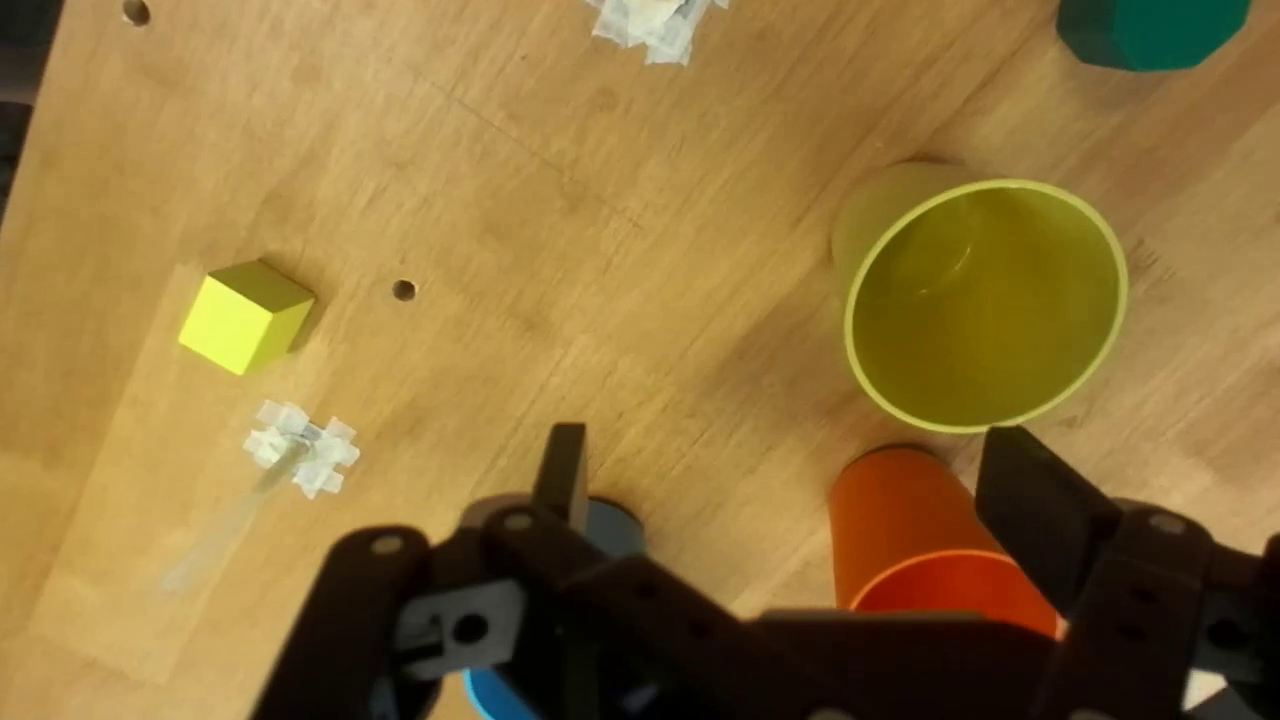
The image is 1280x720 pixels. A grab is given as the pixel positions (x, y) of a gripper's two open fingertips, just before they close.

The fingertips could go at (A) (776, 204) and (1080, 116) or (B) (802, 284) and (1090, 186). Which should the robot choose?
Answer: B

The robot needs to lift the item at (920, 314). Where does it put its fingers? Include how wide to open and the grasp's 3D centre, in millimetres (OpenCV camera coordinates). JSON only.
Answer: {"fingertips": [[838, 368], [1072, 174]], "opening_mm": 90, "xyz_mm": [97, -27, 234]}

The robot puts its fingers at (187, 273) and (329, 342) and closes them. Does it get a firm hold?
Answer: Yes

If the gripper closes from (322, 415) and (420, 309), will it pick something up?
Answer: No

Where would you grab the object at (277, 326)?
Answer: [[198, 272], [318, 343]]

